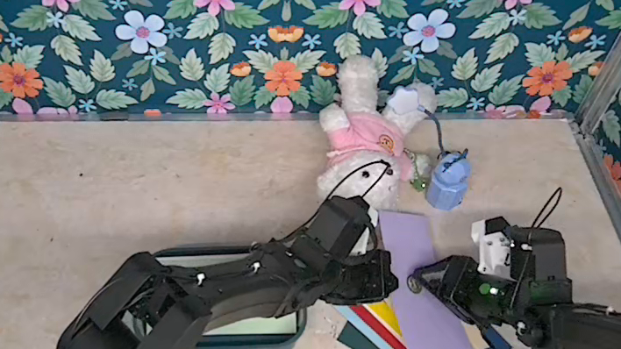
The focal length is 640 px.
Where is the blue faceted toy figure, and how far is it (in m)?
(452, 171), 1.030 m
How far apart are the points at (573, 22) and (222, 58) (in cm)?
60.9
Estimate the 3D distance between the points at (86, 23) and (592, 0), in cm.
85.3
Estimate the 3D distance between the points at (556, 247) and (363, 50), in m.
0.527
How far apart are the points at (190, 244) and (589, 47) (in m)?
0.785
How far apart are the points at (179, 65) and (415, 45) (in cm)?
42.6
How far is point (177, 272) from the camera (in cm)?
59.8
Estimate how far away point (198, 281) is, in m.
0.593
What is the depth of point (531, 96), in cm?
123.1
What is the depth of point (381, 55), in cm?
116.0
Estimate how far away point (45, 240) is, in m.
1.062
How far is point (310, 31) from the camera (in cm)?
111.9
